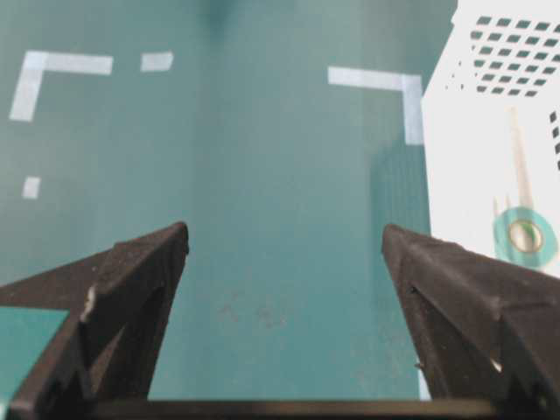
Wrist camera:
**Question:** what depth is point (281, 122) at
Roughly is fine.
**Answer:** 495 mm or so.

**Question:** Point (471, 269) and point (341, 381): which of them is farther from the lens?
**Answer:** Point (341, 381), it's more distant.

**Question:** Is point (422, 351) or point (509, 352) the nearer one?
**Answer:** Point (509, 352), it seems.

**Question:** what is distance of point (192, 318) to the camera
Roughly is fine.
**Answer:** 427 mm, roughly.

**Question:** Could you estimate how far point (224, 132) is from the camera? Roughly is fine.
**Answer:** Point (224, 132) sits about 485 mm away.

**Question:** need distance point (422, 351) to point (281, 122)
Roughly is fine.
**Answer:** Somewhere around 385 mm.

